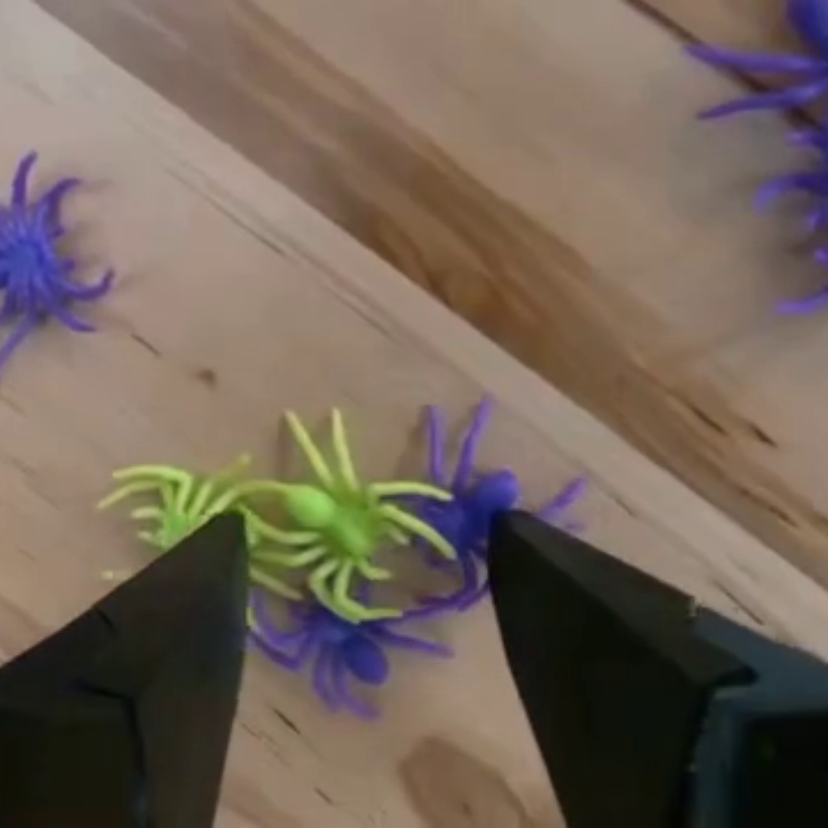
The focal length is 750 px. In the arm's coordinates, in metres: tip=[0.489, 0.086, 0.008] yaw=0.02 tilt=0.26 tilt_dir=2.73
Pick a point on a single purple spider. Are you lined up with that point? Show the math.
Single purple spider: pixel (17, 254)
Where the gripper would land: (390, 520)
Offset right in the picture ≈ -0.059 m
Offset up in the picture ≈ 0.040 m
Picture right, in the arm's axes = (cos(yaw), sin(yaw)) = (cos(0.02), sin(0.02)) = (1.000, 0.020)
Picture up, in the arm's axes = (-sin(yaw), cos(yaw)) = (-0.020, 1.000)
Move = offset right * picture right + offset up * picture up = -0.059 * (1.000, 0.020) + 0.040 * (-0.020, 1.000) = (-0.060, 0.039) m
Goal = tip + move = (0.489, 0.086) + (-0.060, 0.039) = (0.429, 0.125) m
Distance to move = sqrt((-0.060)^2 + 0.039^2) = 0.072 m
Lined up (within 0.02 m)? 0.072 >= 0.02, so no
